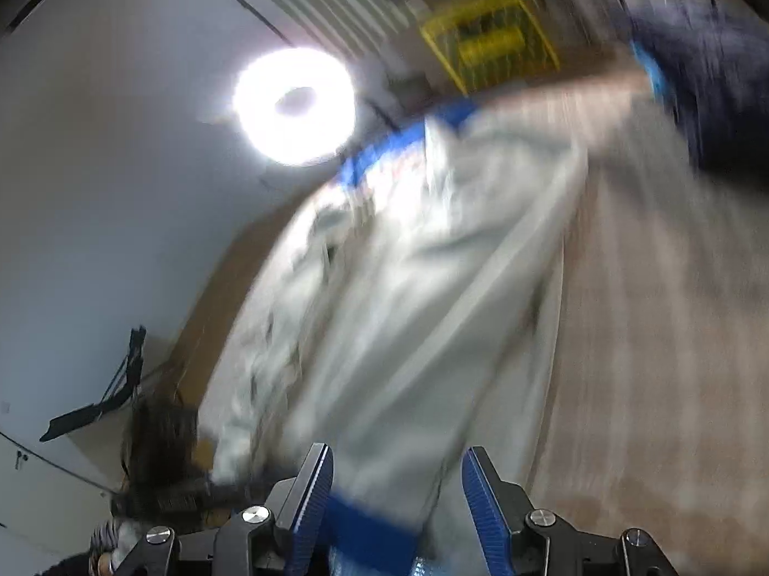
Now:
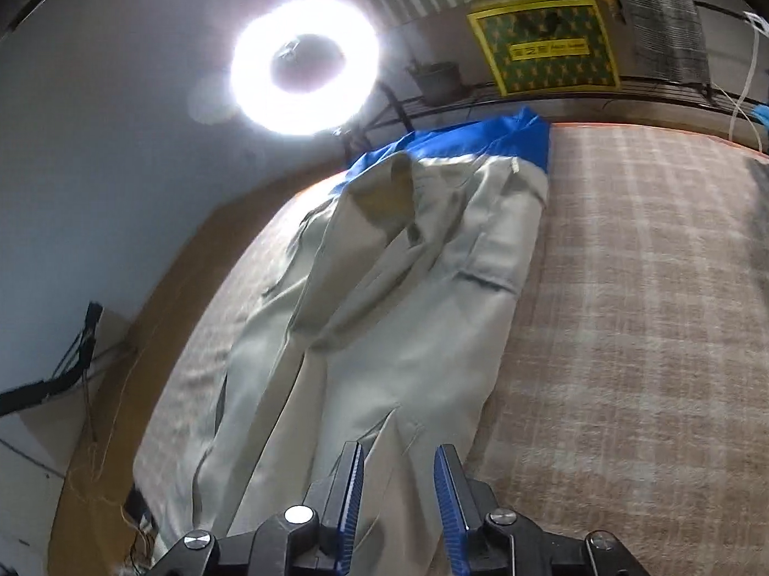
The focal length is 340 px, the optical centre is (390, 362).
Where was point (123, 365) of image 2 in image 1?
[170, 382]
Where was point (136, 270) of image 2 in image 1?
[171, 295]
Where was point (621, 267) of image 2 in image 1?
[492, 186]
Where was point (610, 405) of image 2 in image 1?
[478, 251]
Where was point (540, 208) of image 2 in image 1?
[452, 169]
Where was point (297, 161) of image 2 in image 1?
[306, 177]
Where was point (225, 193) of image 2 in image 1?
[245, 215]
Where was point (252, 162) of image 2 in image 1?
[266, 184]
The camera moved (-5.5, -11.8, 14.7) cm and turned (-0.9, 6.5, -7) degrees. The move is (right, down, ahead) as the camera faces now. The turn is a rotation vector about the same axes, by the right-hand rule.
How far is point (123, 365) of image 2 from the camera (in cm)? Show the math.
In image 1: (170, 382)
Lens distortion: too large to triangulate
Depth by eye ≈ 167.6 cm
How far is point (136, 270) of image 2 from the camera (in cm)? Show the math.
In image 1: (171, 295)
Lens distortion: too large to triangulate
Depth by eye ≈ 176.0 cm
